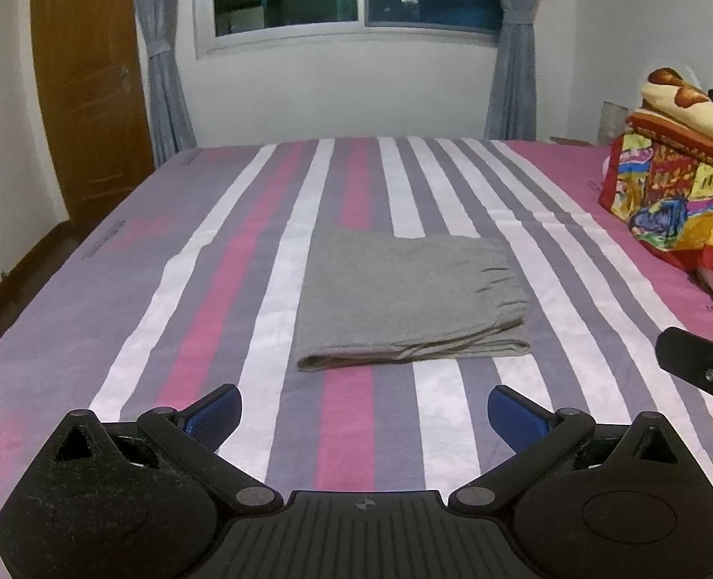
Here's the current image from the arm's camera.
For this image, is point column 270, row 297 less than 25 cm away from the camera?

No.

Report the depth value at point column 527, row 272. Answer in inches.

22.7 in.

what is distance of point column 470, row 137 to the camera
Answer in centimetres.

196.2 cm.

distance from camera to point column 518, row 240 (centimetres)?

65.1 cm.

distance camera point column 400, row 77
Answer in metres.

1.764 m.

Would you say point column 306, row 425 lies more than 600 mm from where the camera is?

No.

